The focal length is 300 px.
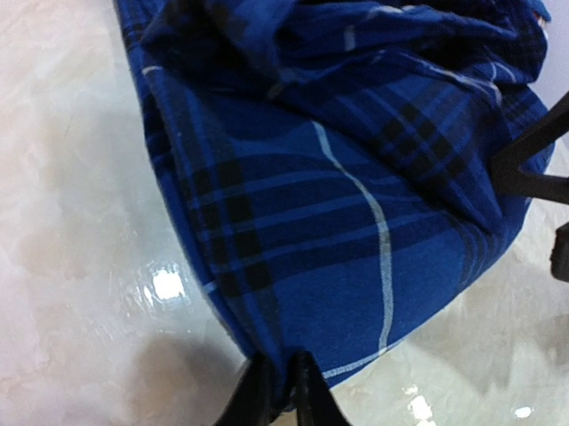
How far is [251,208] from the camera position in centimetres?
8.5

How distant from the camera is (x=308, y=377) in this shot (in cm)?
7.4

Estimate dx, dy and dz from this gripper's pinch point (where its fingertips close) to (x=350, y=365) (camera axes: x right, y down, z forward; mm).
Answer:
(24, 3, 3)

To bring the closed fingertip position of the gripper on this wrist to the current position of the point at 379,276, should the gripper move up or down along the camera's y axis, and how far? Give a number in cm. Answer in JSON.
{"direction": "up", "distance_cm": 3.1}

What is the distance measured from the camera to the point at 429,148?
10.2 centimetres

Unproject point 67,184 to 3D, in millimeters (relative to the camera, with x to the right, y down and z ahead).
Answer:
(-87, -10, 100)

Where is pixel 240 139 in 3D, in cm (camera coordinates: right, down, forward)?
(-1.3, -2.1, 8.9)

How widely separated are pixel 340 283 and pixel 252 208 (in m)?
0.035

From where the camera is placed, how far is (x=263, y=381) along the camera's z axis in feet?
0.237

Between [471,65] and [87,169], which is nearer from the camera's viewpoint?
[87,169]

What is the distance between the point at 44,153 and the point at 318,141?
11.4 cm

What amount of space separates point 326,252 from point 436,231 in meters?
0.044

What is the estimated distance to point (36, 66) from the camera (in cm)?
11.4

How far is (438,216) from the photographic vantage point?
0.103m

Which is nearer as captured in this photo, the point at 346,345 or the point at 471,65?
the point at 346,345

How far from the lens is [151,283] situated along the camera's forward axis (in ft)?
0.324

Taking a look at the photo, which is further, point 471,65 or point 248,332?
point 471,65

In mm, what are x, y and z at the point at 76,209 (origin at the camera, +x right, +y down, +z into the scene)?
(-79, 1, 98)

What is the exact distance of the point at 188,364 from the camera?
0.300ft

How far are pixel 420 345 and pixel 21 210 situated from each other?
0.185 meters

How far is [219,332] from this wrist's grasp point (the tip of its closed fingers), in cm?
2.5

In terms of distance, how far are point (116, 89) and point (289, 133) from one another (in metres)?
0.094

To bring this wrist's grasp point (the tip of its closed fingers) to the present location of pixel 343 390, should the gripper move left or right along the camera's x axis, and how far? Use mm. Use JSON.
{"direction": "right", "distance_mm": 24}

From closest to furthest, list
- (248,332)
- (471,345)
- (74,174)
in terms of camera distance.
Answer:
(248,332), (74,174), (471,345)

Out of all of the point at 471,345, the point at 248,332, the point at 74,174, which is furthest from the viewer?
the point at 471,345

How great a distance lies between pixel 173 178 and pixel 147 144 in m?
0.022

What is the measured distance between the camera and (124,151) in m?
0.115
